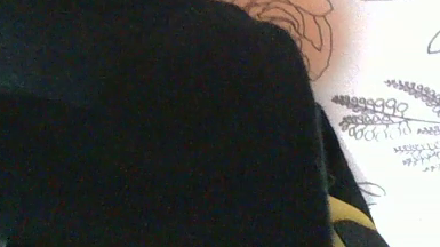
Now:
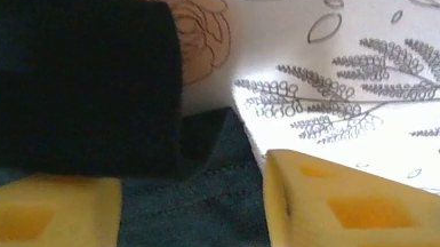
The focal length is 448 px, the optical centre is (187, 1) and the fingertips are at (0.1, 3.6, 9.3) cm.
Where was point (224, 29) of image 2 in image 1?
[326, 35]
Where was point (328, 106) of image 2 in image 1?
out of view
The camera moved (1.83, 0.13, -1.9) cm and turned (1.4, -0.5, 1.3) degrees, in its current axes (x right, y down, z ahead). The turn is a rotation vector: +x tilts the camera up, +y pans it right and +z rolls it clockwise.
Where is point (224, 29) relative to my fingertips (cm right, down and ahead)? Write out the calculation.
Match in image 1: (326, 35)
Lens distortion: small
With the camera's turn undone = (326, 35) rotated by (-1.4, 0.5, -1.3) degrees = (331, 43)
Disparity in x = 331 − 224 = 107 px
Pixels from centre = 331 − 187 = 144 px
Depth = (focal length × move right − pixels from centre × move ahead) / disparity = (448 × 1.83 − 144 × (-1.9)) / 107 = (819.84 − (-273.6)) / 107 = 1093.44 / 107 = 10.2 cm
Right of the camera = (x − centre x) × depth / focal length = (224 − 187) × 10.2 / 448 = 0.8 cm
Down from the camera = (y − centre y) × depth / focal length = (29 − 1) × 10.2 / 448 = 0.6 cm
From the fingertips = (right, down, depth) − fingertips = (0.8, 0.6, 10.2) − (0.1, 3.6, 9.3) = (0.7, -3.0, 0.9) cm
Would closing now pinch that exact spot? no
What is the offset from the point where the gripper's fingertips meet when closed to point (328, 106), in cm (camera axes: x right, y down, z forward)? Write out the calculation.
Match in image 1: out of view, so can't triangulate
Depth by eye ≈ 10.5 cm
Right of the camera = (x − centre x) × depth / focal length = (328 − 187) × 10.5 / 448 = 3.3 cm
Down from the camera = (y − centre y) × depth / focal length = (106 − 1) × 10.5 / 448 = 2.5 cm
From the fingertips = (right, down, depth) − fingertips = (3.3, 2.5, 10.5) − (0.1, 3.6, 9.3) = (3.2, -1.1, 1.2) cm
Would closing now pinch that exact spot? maybe
